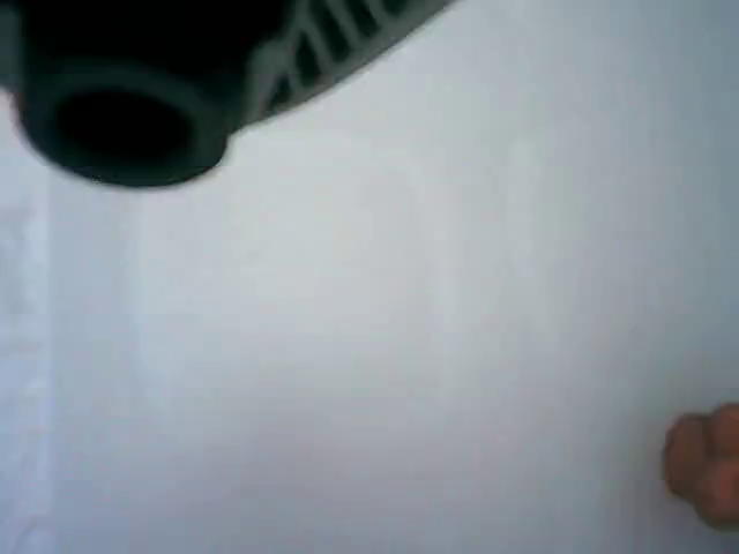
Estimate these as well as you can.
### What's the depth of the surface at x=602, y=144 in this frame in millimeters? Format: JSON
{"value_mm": 202}

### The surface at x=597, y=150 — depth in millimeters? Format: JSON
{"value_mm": 203}

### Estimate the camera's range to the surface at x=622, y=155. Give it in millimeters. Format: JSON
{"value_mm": 203}

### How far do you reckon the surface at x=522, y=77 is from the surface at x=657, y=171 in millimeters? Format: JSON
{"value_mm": 64}

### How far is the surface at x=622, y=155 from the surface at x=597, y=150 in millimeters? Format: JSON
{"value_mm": 10}

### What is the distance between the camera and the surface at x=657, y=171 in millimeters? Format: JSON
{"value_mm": 204}

